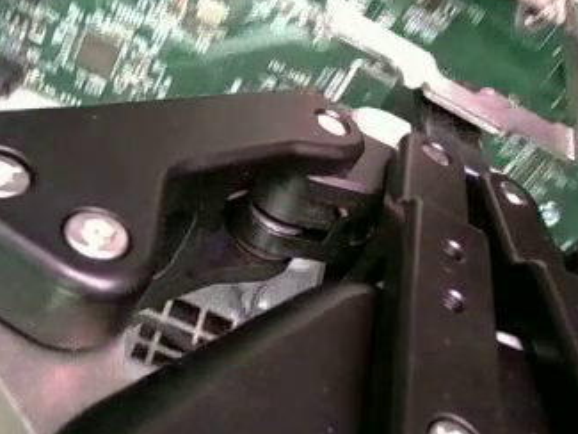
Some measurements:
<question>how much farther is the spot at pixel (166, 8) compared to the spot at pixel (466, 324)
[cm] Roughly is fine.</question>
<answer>12</answer>
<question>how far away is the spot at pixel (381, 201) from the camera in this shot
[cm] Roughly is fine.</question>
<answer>12</answer>
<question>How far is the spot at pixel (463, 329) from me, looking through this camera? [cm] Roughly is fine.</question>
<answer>8</answer>
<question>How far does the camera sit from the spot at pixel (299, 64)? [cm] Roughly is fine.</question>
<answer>20</answer>
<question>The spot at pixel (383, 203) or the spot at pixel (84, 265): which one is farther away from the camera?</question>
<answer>spot at pixel (383, 203)</answer>
